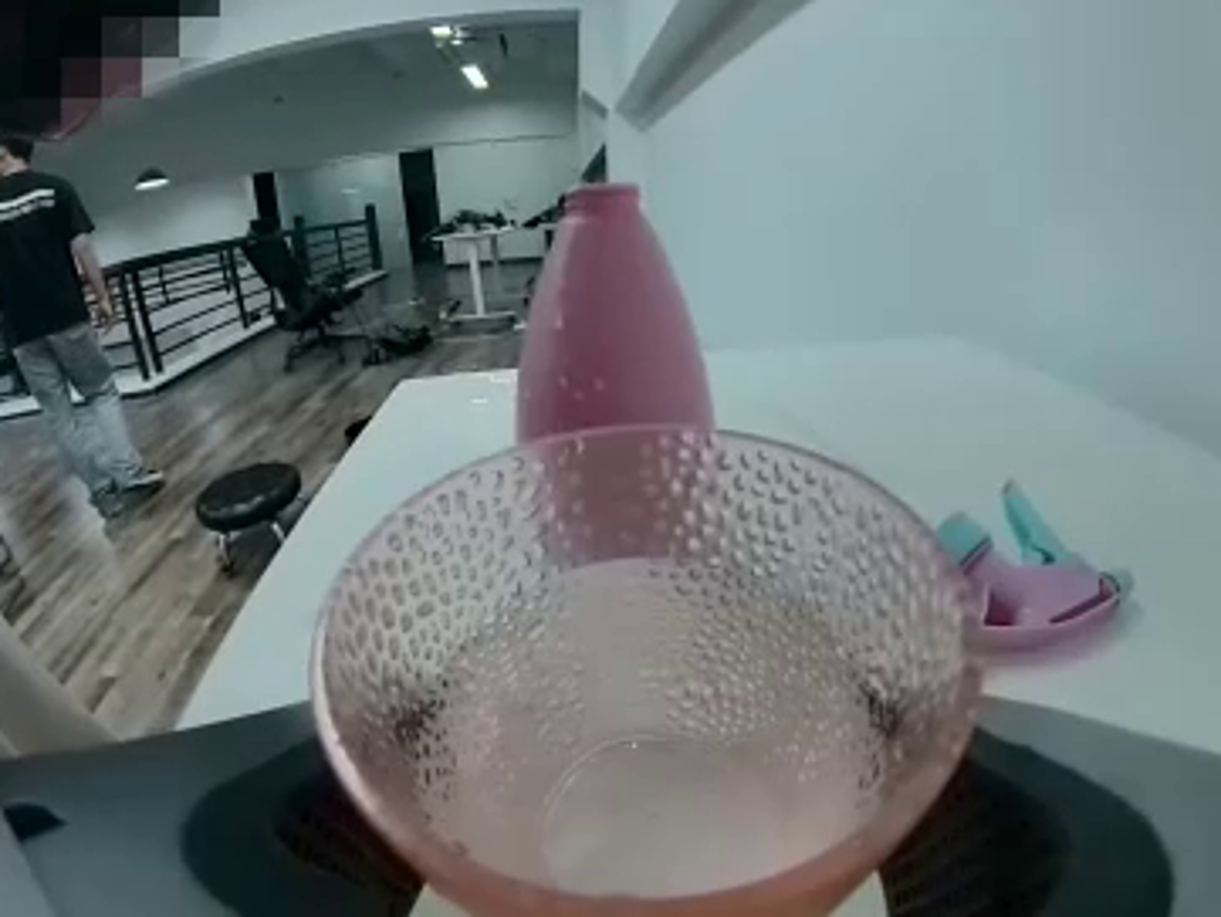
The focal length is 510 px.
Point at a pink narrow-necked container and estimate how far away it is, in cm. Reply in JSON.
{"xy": [610, 343], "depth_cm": 17.2}
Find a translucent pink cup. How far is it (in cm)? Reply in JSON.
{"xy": [701, 597], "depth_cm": 9.4}
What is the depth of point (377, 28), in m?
2.55
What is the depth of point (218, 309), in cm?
365.4
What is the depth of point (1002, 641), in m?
0.16
